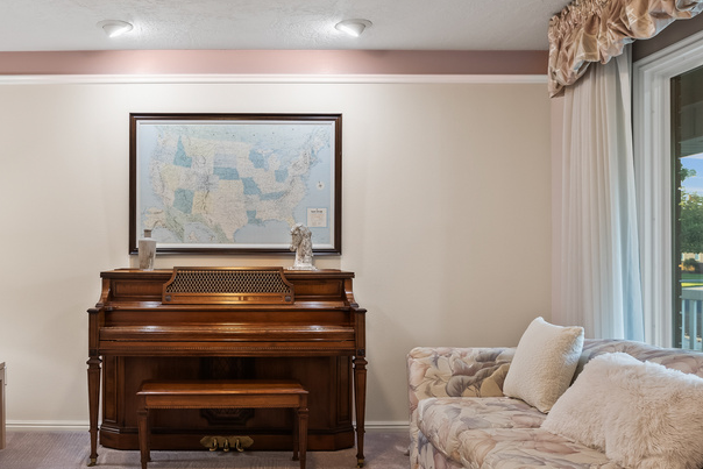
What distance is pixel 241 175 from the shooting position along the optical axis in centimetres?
395

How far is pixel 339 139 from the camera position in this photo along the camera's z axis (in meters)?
4.05

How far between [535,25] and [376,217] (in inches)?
55.5

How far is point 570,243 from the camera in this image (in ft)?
12.4

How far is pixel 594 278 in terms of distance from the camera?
11.5 ft

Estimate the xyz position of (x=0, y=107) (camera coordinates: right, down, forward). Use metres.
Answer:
(-2.24, -0.82, 3.80)

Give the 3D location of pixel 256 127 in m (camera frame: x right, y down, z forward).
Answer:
(-0.61, -0.68, 3.99)

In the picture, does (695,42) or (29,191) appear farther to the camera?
(29,191)

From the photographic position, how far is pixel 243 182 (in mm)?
3952

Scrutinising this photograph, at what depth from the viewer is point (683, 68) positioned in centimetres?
337

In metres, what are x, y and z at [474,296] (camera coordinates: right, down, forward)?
(0.77, 0.40, 4.20)

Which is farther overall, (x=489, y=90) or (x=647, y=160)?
(x=489, y=90)

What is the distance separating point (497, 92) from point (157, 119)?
7.15ft

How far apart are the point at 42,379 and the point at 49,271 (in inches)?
27.6

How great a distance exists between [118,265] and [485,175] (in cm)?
243

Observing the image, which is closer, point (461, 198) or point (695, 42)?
point (695, 42)

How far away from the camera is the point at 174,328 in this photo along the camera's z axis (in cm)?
326

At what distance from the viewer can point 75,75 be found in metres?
3.87

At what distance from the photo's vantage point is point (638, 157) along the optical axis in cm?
349

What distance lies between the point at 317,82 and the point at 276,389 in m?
1.99

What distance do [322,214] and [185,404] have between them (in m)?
1.53
